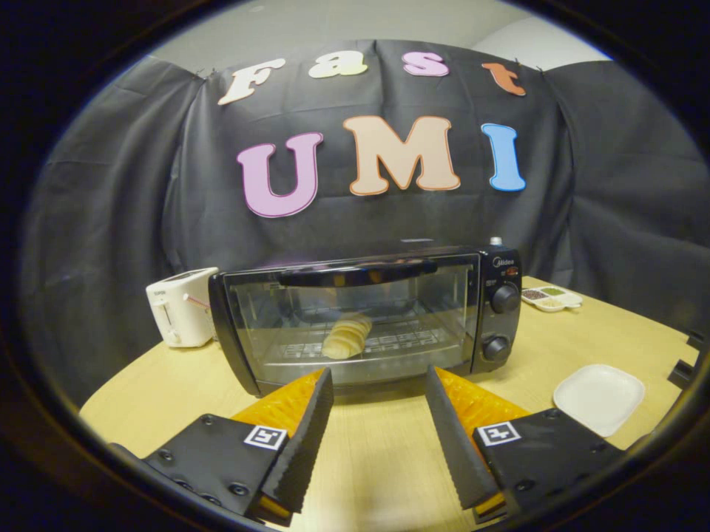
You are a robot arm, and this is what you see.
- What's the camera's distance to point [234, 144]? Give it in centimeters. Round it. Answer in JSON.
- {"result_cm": 65}
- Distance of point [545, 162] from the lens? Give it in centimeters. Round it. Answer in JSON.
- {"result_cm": 65}
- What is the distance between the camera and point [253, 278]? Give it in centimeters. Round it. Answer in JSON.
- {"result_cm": 20}
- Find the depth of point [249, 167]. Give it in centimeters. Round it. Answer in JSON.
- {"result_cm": 66}
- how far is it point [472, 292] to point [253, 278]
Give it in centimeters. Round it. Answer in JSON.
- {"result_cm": 21}
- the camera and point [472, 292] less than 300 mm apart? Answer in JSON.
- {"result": true}
